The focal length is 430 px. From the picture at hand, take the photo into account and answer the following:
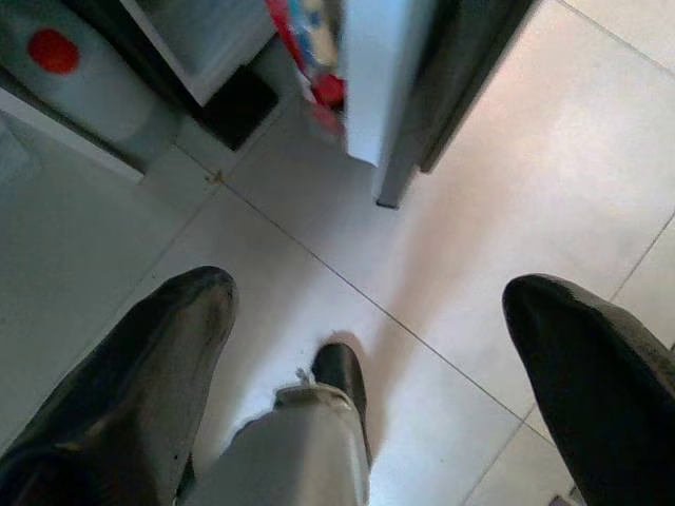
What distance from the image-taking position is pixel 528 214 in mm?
632

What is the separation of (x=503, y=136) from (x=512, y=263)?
193 mm

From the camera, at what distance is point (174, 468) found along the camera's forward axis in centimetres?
7.3

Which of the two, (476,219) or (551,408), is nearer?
(551,408)

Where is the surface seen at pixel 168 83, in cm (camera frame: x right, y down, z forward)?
(-21.4, -21.0, 54.5)

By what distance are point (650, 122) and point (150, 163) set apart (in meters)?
0.768

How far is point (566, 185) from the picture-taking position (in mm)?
636

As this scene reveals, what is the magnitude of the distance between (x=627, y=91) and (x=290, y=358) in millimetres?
660

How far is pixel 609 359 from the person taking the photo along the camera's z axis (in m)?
0.068

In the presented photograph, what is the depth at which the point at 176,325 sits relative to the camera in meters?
0.072

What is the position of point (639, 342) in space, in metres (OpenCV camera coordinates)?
(0.048, 0.015, 0.067)

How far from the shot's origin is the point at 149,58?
0.492 meters

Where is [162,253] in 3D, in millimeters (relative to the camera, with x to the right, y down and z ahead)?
(-257, 8, 637)

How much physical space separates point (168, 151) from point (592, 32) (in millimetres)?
691

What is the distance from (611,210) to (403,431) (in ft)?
1.461

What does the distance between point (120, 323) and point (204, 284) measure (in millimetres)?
20

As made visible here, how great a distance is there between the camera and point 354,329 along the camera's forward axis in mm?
622

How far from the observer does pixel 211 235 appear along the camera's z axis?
2.098 feet

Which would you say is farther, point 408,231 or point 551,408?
point 408,231

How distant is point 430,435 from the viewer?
603mm

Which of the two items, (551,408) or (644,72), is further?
(644,72)
